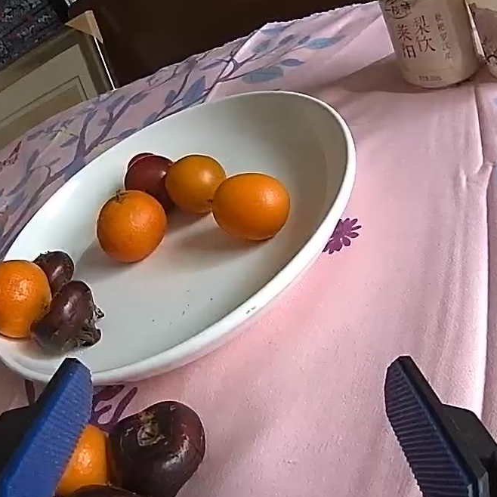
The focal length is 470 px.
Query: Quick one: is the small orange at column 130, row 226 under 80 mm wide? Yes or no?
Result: yes
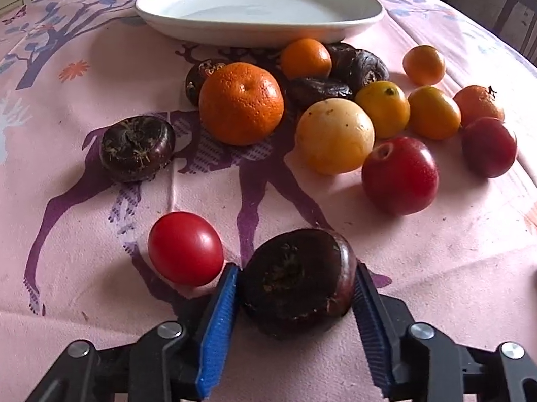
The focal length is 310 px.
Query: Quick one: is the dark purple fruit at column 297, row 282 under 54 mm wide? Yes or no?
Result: yes
